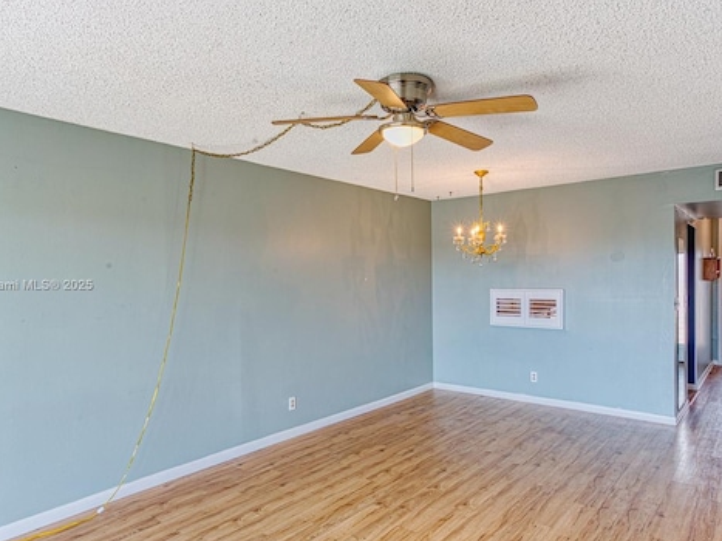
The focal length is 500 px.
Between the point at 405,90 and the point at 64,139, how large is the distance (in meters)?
2.28

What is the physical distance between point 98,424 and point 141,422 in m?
0.30

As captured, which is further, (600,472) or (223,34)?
(600,472)

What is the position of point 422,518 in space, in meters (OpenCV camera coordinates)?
(0.39, 1.56, 3.07)

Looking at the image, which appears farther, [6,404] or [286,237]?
[286,237]

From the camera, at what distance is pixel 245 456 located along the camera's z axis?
4236 mm

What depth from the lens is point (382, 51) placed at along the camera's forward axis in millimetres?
2298

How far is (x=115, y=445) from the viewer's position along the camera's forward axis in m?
3.52

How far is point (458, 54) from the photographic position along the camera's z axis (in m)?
2.31

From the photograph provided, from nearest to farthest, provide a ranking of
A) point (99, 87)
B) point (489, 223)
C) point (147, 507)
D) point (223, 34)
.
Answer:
point (223, 34)
point (99, 87)
point (147, 507)
point (489, 223)

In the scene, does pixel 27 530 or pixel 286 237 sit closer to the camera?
pixel 27 530

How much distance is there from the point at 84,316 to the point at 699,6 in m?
3.71

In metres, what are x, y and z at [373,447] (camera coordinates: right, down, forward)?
(0.12, 1.57, 4.36)

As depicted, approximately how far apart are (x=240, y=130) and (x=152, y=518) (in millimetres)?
2608

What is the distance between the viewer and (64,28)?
2.14 metres

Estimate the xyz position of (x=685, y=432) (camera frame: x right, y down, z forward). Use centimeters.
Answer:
(308, 153, 452)

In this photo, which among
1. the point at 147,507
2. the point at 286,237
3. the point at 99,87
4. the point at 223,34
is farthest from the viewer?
the point at 286,237

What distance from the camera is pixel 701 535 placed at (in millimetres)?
2717

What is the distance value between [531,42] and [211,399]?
11.1 ft

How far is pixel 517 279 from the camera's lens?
231 inches

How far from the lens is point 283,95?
9.39ft

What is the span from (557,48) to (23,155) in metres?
3.09

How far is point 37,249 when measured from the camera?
322cm
